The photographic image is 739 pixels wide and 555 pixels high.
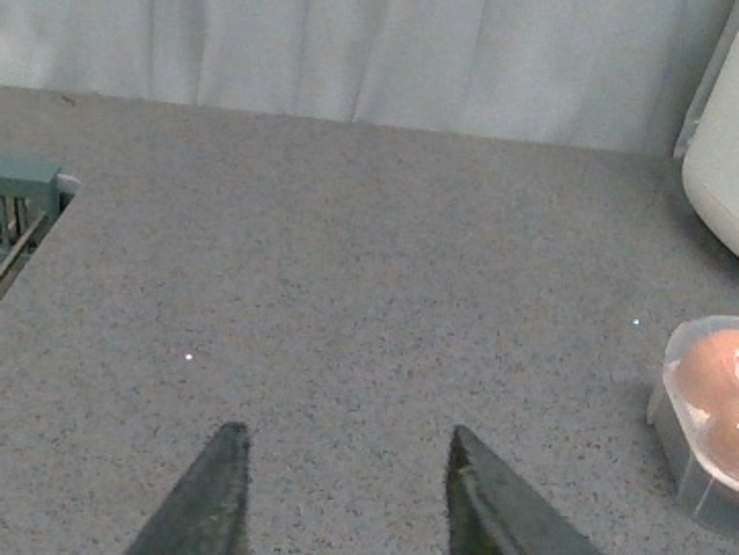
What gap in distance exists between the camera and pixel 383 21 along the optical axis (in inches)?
27.83

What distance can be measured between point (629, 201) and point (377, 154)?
0.675 feet

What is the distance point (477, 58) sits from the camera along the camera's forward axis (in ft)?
2.397

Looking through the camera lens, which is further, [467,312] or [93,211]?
[93,211]

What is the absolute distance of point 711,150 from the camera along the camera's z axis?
0.625m

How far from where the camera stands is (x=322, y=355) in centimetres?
45.7

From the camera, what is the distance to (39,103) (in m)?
0.724

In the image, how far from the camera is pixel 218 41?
2.345 feet

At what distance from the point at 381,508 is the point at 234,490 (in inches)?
11.63

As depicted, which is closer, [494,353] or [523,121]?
[494,353]

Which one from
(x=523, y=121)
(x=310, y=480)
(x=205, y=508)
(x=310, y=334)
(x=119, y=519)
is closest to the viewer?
(x=205, y=508)

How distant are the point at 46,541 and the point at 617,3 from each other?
0.609 metres

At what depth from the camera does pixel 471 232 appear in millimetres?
606

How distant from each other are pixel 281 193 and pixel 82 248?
16.3 centimetres

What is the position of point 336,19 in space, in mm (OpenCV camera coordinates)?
(-30, -223, 714)

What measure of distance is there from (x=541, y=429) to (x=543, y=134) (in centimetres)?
39.9

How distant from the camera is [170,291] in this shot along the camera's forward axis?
49.3 cm

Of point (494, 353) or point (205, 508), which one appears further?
point (494, 353)

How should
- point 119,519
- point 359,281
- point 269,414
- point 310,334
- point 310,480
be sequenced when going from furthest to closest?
point 359,281 → point 310,334 → point 269,414 → point 310,480 → point 119,519

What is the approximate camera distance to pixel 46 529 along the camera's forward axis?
1.080 feet

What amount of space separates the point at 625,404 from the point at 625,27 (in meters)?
0.386

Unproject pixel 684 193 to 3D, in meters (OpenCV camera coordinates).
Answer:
(0.239, -0.064, 0.662)

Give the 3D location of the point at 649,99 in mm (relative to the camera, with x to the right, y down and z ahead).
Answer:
(241, -154, 750)
